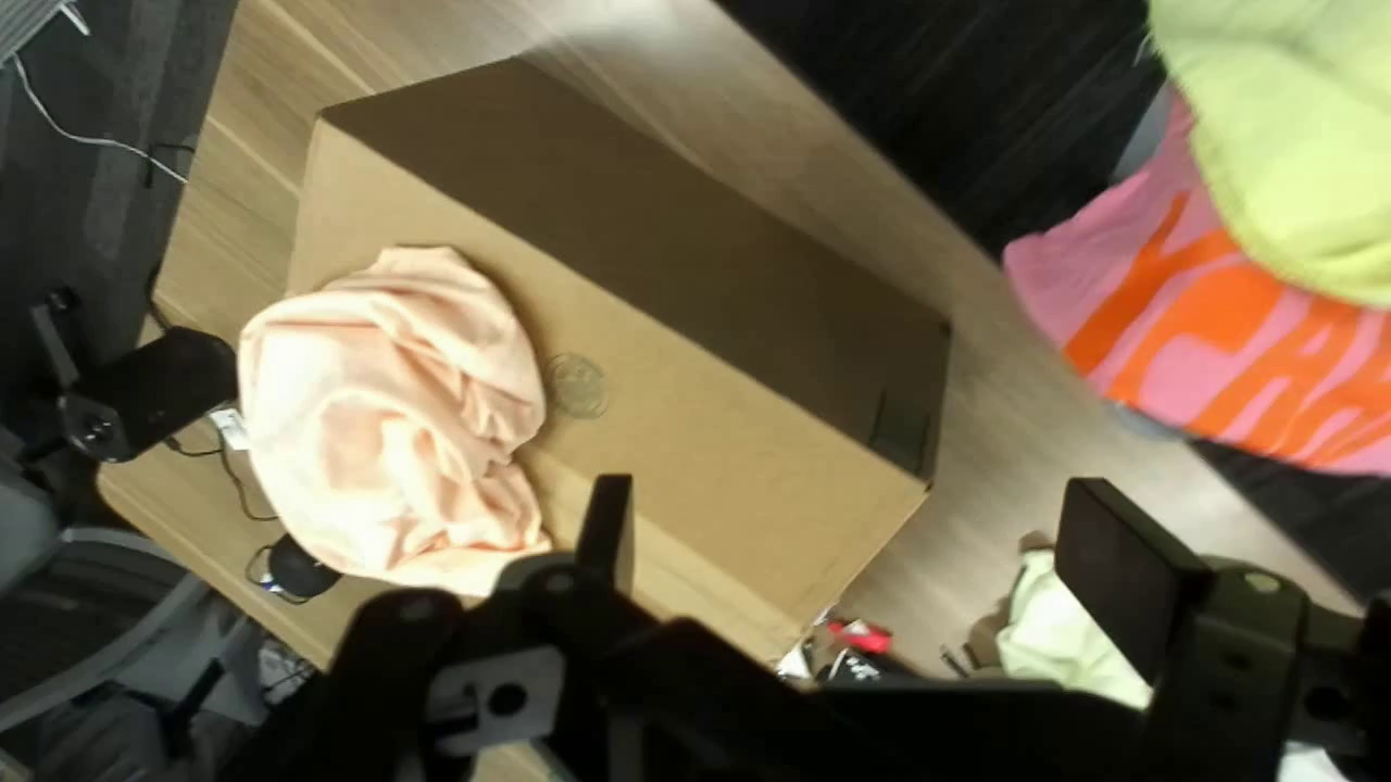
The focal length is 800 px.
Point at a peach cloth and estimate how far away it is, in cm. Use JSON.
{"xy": [379, 424], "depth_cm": 54.0}
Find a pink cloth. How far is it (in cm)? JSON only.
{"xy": [1223, 332], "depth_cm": 32.0}
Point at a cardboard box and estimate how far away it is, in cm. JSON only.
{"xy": [718, 468], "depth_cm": 55.3}
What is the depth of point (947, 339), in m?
0.702
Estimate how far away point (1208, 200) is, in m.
0.320
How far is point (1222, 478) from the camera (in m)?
0.738
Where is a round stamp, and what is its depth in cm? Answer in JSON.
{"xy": [579, 385], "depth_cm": 54.7}
